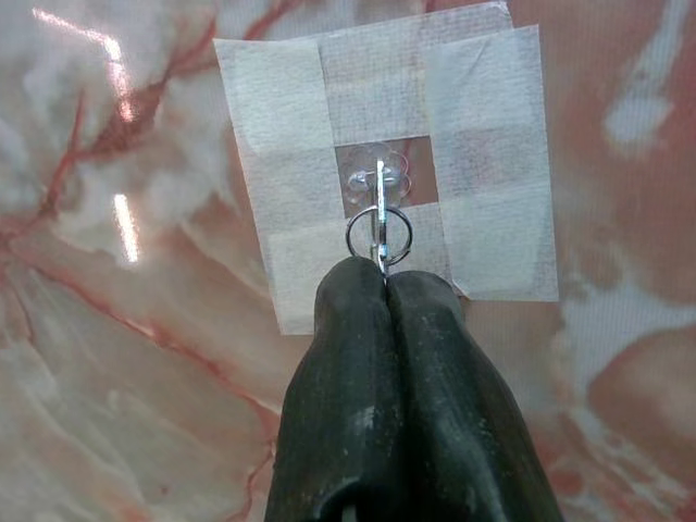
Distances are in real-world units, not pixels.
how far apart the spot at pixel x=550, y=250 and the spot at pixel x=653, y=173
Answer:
around 0.034 meters
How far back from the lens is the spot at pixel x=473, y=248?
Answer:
around 0.143 meters
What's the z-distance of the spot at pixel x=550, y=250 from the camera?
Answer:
around 0.139 meters
